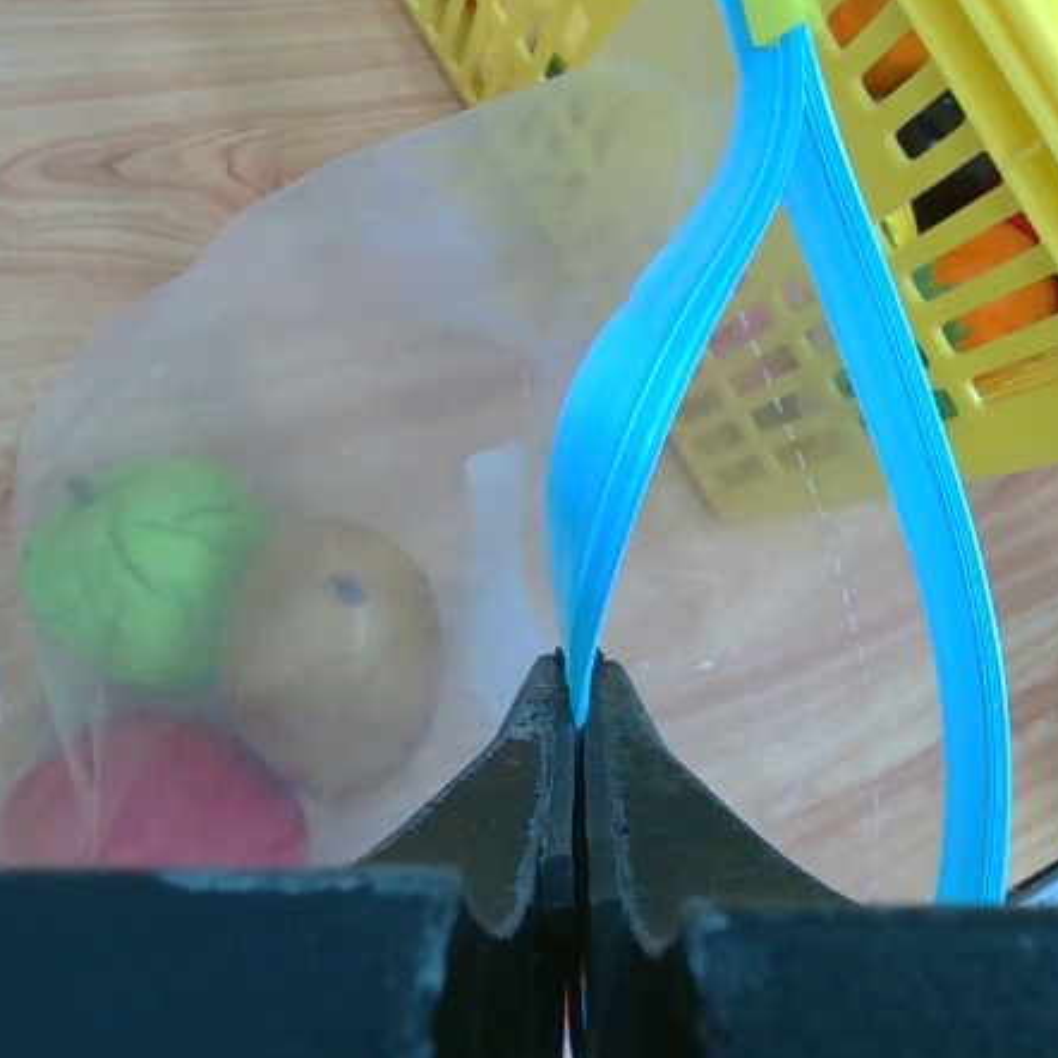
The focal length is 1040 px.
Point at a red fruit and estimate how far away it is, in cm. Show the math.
Position in the image: (166, 803)
Endpoints: (13, 792), (290, 792)
Span in pixels = 290 - 13 = 277 px
Real span ~ 8.1 cm
Distance from the camera = focal length * real span / span in pixels = 1040 * 8.1 / 277 = 30.4 cm
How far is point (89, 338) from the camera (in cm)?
34.3
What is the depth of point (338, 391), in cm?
36.4
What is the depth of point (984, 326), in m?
0.247
